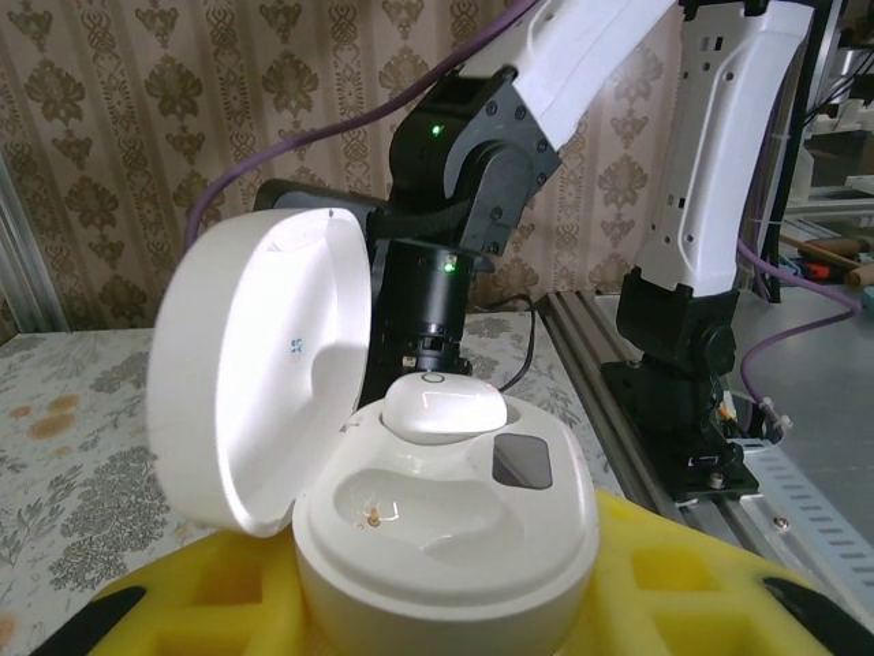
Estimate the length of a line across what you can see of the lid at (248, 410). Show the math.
Actual span ~ 3.8 cm
Edge pixels: (227, 527), (285, 210)
Apparent span = sqrt((285 - 227)**2 + (527 - 210)**2) = 322 px
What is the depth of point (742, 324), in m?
0.67
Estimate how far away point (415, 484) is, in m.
0.07
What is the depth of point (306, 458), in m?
0.08
